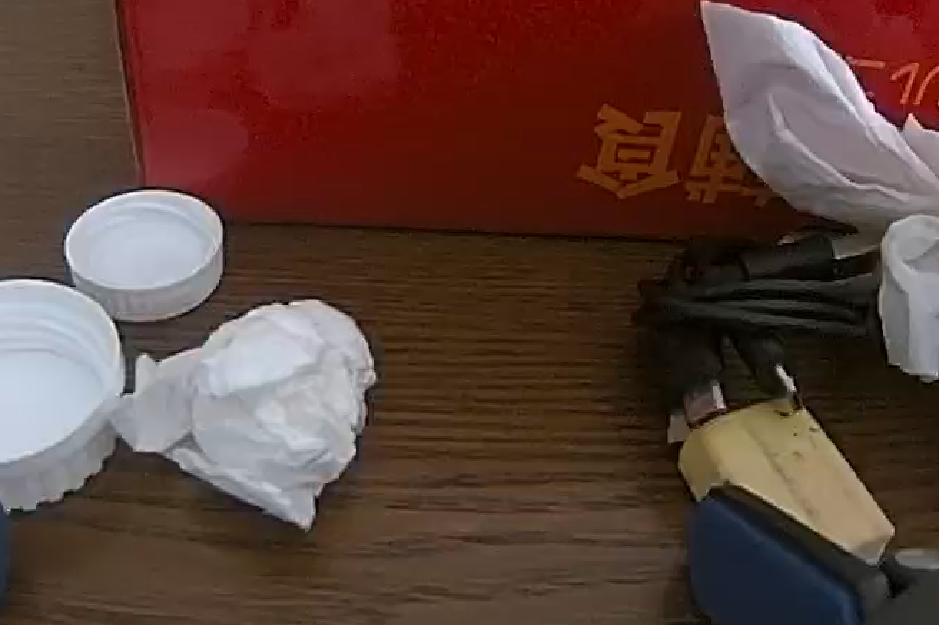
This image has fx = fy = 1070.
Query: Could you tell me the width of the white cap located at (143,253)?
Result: My estimate is 0.030 m.
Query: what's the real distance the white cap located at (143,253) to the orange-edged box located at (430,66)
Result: They're about 0.063 m apart.
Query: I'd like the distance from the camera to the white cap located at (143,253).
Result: 0.198 m.
